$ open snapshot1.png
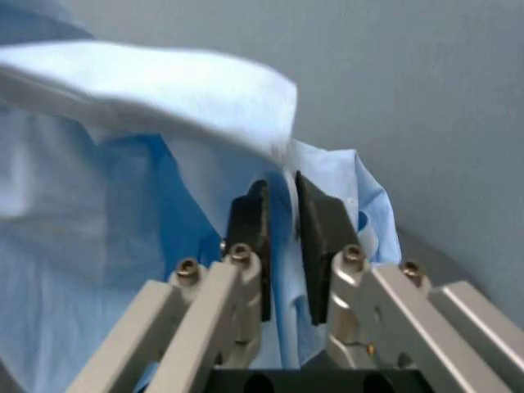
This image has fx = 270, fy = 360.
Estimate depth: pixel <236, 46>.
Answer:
570 mm
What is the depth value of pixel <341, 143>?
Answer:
552 mm
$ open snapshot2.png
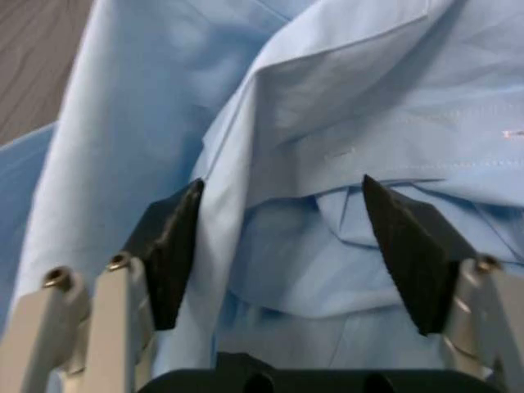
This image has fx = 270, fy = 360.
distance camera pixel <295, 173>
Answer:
168 mm
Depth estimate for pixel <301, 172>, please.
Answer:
169 mm
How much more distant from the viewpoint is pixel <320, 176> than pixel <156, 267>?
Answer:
76 mm
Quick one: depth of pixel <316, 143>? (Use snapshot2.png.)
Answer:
166 mm
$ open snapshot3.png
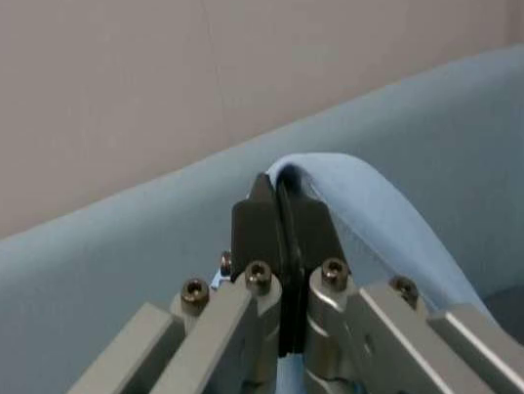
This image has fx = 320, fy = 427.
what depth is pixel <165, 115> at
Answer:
648 mm
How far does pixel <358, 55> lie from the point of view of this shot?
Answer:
722 mm
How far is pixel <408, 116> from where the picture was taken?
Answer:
617 mm
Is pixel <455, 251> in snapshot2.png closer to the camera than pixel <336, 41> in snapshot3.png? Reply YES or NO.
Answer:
YES
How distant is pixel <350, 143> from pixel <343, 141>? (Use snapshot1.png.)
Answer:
15 mm
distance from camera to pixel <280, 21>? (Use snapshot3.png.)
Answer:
662 mm
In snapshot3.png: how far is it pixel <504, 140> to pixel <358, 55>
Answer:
323 mm
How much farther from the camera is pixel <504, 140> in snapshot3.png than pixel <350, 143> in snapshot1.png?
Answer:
133 mm
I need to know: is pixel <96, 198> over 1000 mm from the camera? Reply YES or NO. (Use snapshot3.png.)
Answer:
NO
